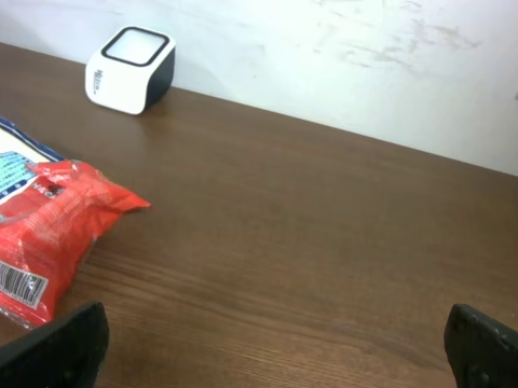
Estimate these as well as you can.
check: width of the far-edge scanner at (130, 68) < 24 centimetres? Yes
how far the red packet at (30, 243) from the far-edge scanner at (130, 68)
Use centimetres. Looks like 32.0 centimetres.
